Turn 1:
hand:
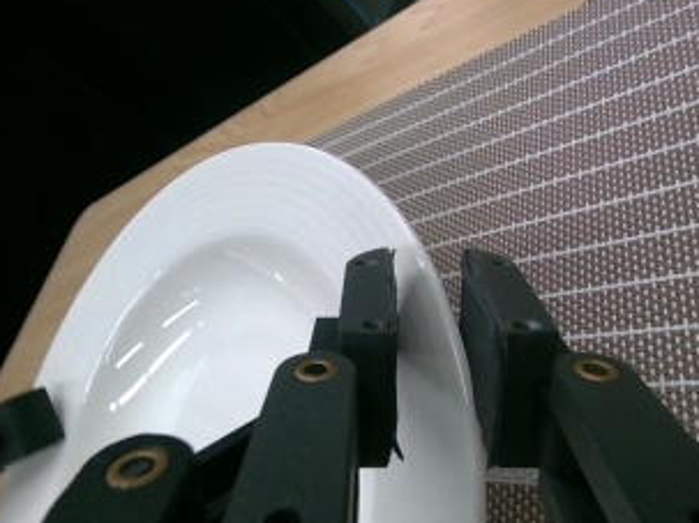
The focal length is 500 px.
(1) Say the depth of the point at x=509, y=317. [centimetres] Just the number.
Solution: 7.6
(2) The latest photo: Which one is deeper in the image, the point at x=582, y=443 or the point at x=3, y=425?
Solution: point at x=3, y=425
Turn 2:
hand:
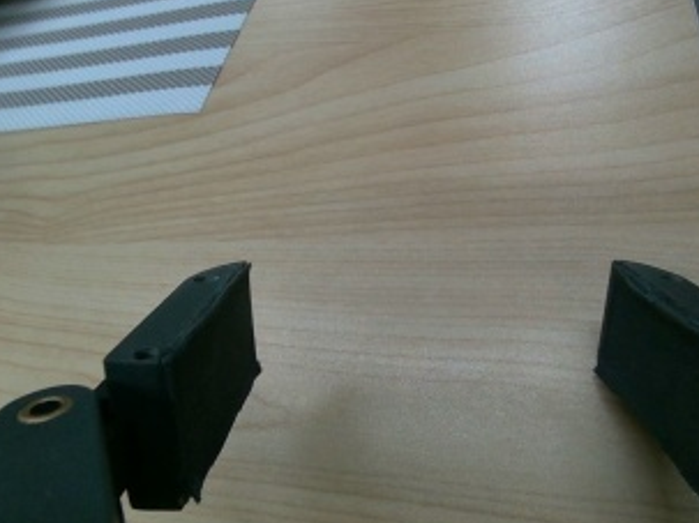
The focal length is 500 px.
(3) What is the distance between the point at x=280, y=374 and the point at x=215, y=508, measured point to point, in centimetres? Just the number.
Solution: 3.2
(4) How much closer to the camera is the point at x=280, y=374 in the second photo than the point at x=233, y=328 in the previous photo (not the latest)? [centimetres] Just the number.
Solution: 6.3
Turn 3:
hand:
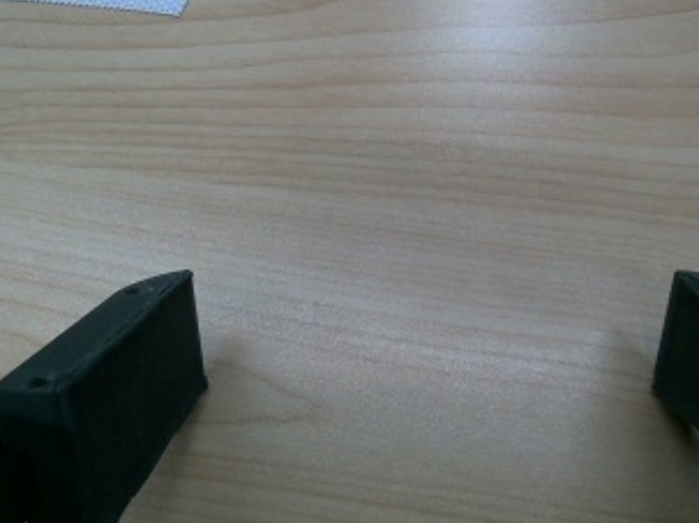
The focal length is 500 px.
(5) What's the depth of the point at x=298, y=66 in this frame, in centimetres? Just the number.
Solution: 14.0
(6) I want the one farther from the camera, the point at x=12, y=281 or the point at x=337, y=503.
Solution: point at x=12, y=281
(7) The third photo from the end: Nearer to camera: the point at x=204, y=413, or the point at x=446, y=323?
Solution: point at x=446, y=323
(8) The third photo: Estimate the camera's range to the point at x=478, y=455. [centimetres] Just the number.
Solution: 9.1
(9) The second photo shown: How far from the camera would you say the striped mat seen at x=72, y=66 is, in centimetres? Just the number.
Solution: 23.6
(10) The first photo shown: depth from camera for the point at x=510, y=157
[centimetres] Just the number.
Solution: 16.4
